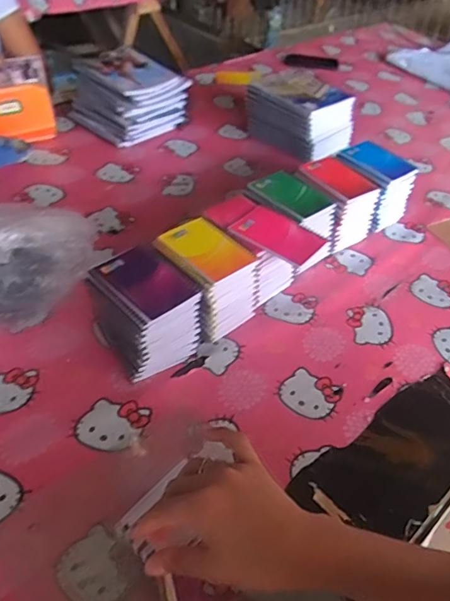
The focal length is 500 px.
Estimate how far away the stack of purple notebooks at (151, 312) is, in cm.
69.0
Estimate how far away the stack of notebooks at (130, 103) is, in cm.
115.5
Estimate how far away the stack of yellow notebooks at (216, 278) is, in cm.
74.9
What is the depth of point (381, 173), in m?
0.924
